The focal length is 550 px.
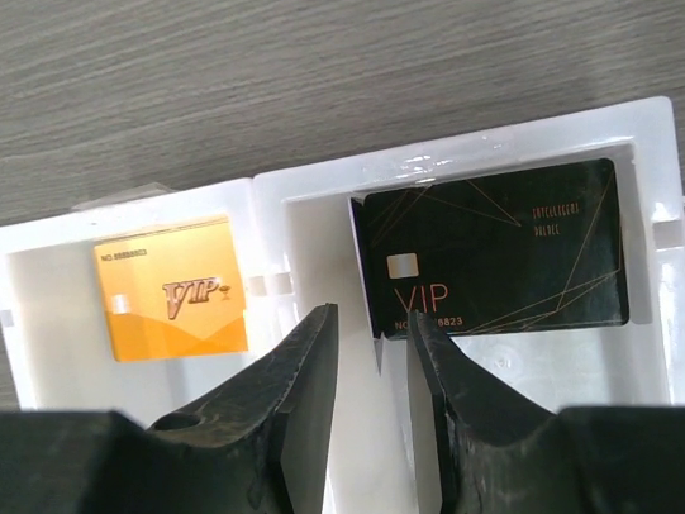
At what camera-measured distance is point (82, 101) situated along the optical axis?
0.960 feet

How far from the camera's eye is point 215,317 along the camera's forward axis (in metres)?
0.234

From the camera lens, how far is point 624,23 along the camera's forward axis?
0.200 metres

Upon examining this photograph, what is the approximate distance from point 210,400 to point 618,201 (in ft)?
0.469

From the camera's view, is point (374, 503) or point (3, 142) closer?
point (374, 503)

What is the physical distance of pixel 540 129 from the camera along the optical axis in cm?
14.3

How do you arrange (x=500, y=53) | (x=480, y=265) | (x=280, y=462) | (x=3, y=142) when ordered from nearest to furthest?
1. (x=280, y=462)
2. (x=480, y=265)
3. (x=500, y=53)
4. (x=3, y=142)

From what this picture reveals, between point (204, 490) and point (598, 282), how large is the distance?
0.158 m

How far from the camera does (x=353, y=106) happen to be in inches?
9.54

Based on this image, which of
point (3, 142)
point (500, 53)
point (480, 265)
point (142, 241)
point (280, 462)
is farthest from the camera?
point (3, 142)

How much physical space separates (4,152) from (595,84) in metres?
0.307

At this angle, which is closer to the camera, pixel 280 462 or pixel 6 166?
pixel 280 462

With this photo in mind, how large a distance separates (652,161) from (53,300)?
0.225 m

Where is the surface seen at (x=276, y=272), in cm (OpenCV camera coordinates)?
(-2.1, 0.5, 17.6)

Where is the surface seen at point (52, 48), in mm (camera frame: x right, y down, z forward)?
(-151, -109, 295)

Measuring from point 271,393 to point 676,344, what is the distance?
113 mm

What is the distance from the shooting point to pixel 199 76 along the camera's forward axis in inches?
10.52

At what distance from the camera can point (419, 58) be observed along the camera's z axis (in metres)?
0.229

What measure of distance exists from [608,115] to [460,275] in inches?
2.94

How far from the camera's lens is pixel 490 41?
21.8 cm

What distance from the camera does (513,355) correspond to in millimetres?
228

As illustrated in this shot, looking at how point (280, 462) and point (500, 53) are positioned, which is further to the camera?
point (500, 53)

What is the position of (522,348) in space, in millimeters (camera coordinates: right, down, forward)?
(76, 39, 227)
